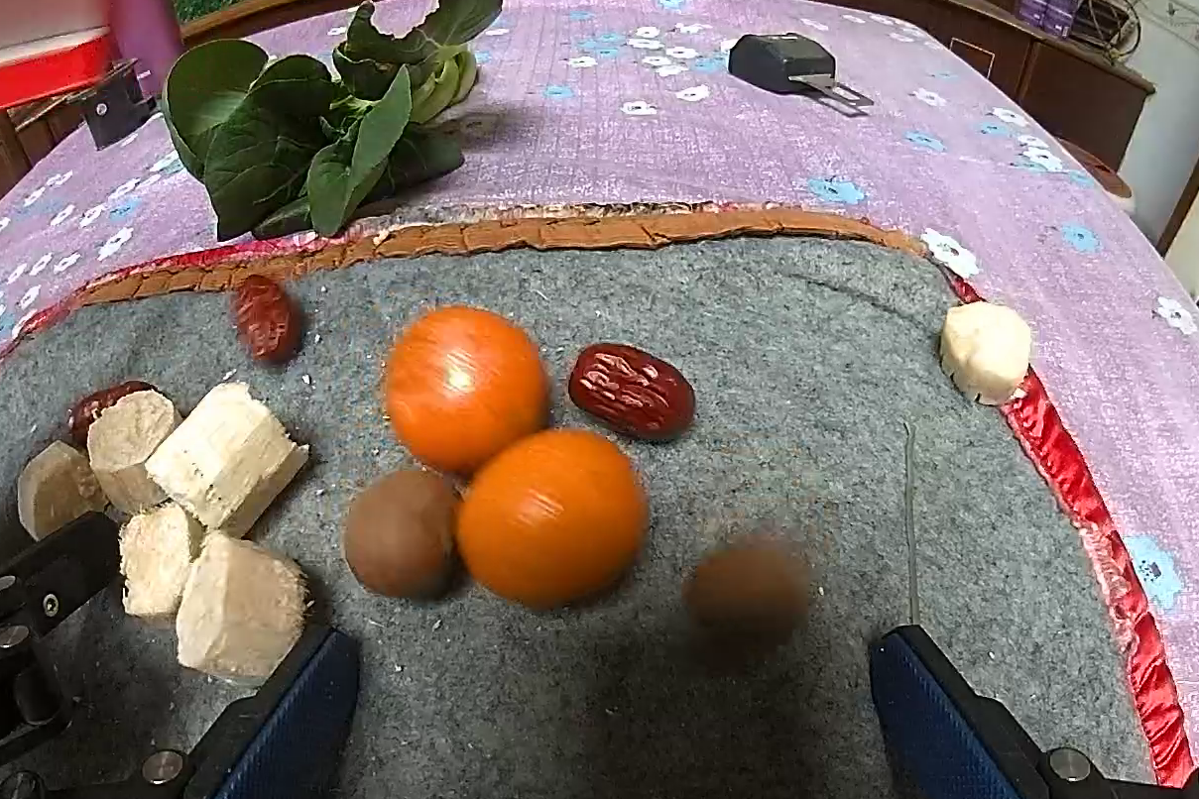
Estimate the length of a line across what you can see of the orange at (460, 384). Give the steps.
True size ≈ 3.3 cm
Edge pixels: (393, 428), (530, 340)
Size in the image = sqrt((530 - 393)^2 + (428 - 340)^2) = 163 px
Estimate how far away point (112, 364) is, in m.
0.15
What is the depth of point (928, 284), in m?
0.16
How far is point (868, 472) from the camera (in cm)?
13.4
